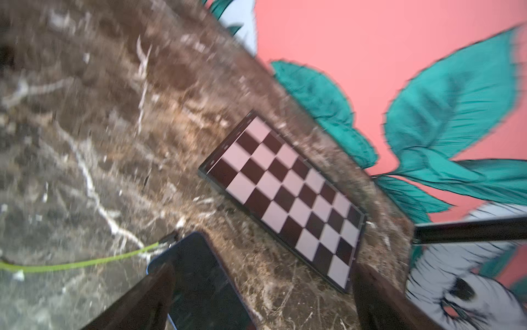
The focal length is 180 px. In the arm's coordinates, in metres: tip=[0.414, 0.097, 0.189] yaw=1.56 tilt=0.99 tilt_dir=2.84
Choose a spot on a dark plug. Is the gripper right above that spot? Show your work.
Dark plug: pixel (170, 237)
Going straight down, the gripper lands at: (208, 271)
Offset right in the image ≈ -0.052 m
Offset up in the image ≈ 0.035 m
Image right, in the arm's axes = (cos(yaw), sin(yaw)) = (cos(1.56), sin(1.56)) = (0.011, 1.000)
Image up, in the arm's axes = (-sin(yaw), cos(yaw)) = (-1.000, 0.011)
Move = offset right · image right + offset up · image up = -0.052 · (0.011, 1.000) + 0.035 · (-1.000, 0.011) = (-0.036, -0.052) m
Target = tip + move = (0.414, 0.097) + (-0.036, -0.052) = (0.378, 0.045) m
Length of the move = √((-0.036)² + (-0.052)²) = 0.063 m
Lined up (within 0.02 m)? 0.063 ≥ 0.02, so no
